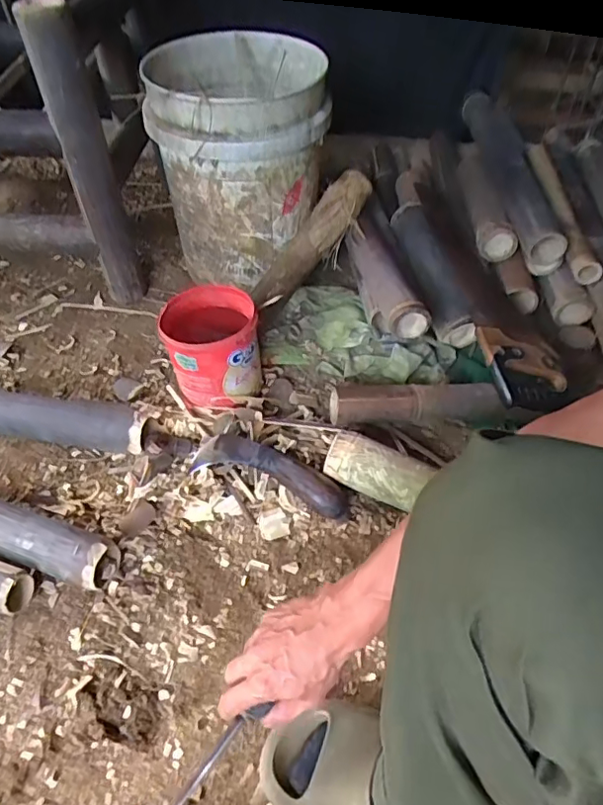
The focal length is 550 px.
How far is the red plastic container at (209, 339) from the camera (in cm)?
85.1
